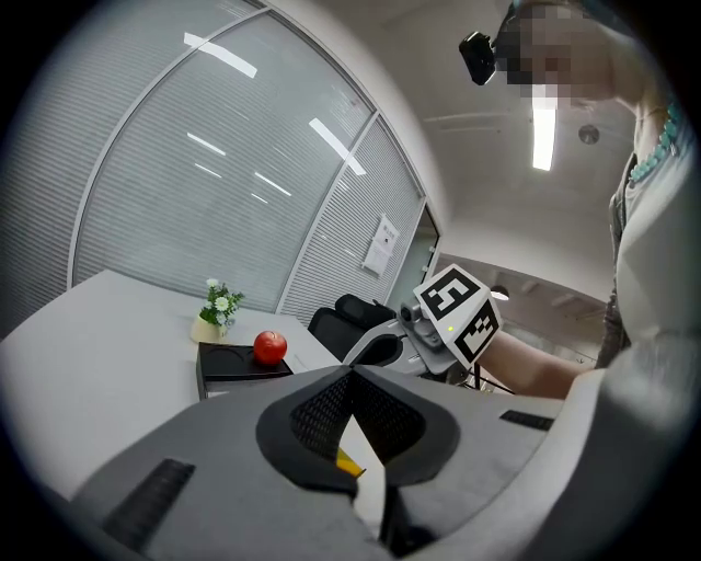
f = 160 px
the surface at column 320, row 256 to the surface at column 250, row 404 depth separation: 100.0 centimetres
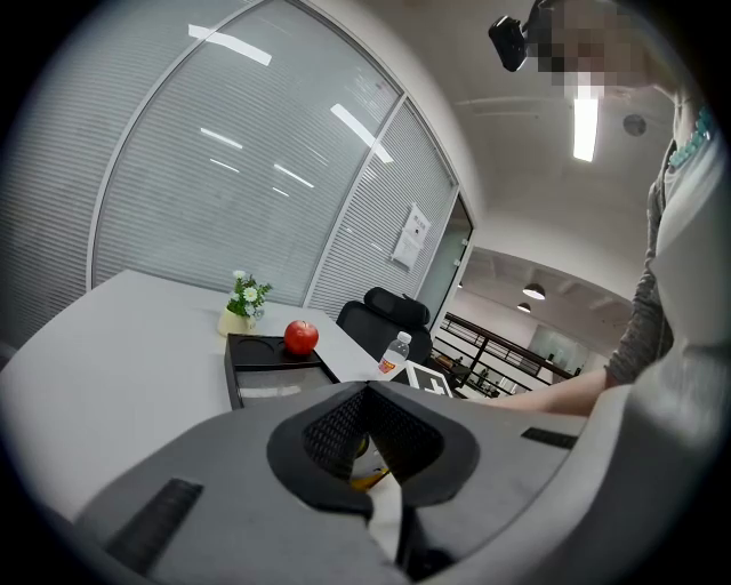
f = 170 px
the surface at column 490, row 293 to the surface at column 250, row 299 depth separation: 385.3 centimetres
